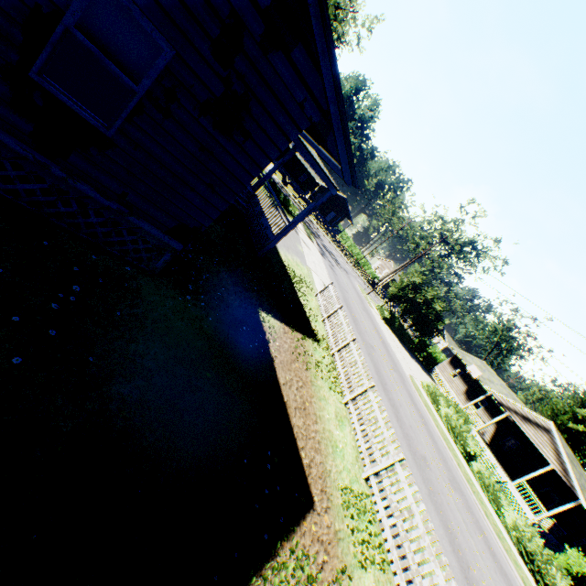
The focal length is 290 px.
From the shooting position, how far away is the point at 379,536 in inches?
272

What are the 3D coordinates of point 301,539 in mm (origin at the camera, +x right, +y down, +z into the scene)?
(150, 4244, 5039)

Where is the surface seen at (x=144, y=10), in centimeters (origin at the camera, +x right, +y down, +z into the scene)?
(-188, -358, 371)

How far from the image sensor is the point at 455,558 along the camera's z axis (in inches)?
372

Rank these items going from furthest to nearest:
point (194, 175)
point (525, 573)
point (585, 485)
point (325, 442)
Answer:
1. point (585, 485)
2. point (525, 573)
3. point (325, 442)
4. point (194, 175)

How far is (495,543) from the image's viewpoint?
14094 millimetres

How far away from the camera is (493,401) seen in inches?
1330

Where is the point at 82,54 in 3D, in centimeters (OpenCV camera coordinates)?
(-633, -719, 883)

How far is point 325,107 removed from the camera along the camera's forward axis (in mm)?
5098

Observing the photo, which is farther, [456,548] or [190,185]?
[456,548]

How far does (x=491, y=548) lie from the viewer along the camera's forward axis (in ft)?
42.8

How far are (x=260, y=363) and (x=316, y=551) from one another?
12.7ft

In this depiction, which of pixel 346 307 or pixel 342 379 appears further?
pixel 346 307

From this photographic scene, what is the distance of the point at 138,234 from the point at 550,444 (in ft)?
110

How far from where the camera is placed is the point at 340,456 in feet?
25.5

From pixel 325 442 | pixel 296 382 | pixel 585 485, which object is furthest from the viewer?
pixel 585 485

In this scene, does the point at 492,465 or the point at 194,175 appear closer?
the point at 194,175

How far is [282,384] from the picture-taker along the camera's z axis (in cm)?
779

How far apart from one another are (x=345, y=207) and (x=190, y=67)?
186ft

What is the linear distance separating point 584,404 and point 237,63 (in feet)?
178

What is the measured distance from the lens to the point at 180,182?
17.2 feet

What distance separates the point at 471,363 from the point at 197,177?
43.2 meters

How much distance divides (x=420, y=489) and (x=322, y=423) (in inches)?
235
